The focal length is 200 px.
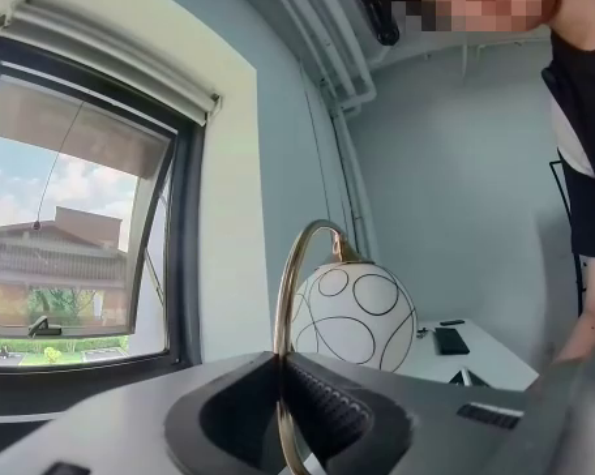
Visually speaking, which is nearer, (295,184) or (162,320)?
(162,320)

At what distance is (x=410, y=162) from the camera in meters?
1.591

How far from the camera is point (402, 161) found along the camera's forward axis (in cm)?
161.9

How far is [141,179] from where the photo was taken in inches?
20.24

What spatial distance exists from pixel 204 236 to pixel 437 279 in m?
1.625

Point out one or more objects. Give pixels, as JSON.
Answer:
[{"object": "thin gold stem", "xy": [281, 354]}]

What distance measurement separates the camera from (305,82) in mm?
1181

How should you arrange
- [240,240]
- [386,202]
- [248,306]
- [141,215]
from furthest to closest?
[386,202], [141,215], [240,240], [248,306]

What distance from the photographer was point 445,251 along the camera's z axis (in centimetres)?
136.7

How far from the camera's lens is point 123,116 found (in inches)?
16.61

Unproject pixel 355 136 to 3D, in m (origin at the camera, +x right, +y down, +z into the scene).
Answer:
(0.581, -1.003, 1.846)

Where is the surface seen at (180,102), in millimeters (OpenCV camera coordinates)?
(-344, -426, 487)

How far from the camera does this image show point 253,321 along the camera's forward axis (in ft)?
1.164

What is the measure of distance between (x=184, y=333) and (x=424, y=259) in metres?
1.639

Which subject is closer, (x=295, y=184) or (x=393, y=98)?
(x=295, y=184)

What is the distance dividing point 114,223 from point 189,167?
11.39 inches

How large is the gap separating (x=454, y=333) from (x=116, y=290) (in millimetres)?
1532

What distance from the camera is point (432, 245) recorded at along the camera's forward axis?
1.415 metres
